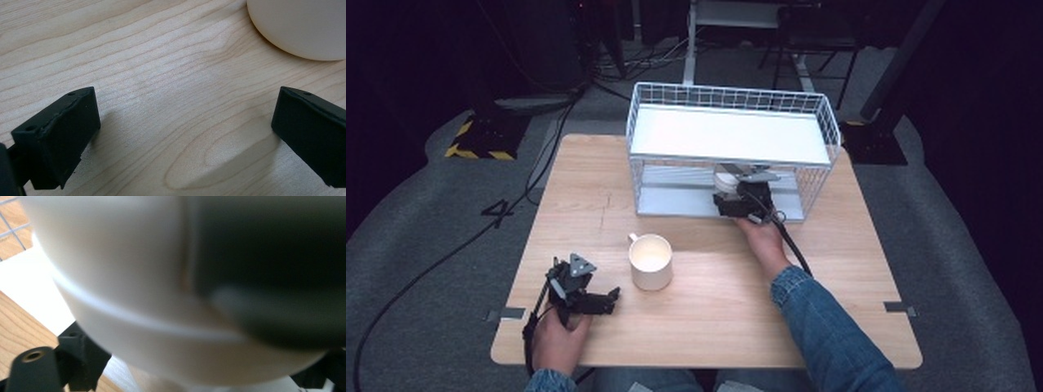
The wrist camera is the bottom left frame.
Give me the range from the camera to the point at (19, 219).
~0.274m
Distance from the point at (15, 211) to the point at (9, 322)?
~0.241m
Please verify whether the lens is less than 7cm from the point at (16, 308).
No
